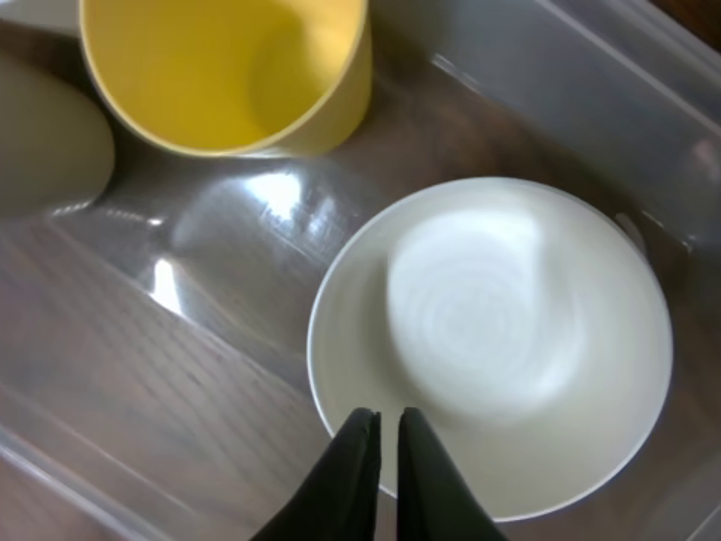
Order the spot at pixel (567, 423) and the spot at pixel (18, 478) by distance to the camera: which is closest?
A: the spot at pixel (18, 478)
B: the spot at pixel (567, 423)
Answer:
B
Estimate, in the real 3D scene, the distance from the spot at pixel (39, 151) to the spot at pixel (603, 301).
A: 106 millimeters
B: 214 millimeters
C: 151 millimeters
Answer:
B
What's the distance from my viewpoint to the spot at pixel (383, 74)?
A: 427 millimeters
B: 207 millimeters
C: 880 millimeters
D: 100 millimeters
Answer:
B
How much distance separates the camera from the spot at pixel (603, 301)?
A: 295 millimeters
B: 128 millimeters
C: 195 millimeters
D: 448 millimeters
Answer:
C
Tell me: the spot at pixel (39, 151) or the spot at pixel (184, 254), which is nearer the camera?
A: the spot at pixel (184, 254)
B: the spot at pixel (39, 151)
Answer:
B
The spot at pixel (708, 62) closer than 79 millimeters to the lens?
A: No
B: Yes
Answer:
A
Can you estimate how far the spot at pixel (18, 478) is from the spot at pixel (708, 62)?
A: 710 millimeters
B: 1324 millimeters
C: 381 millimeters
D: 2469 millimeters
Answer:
C
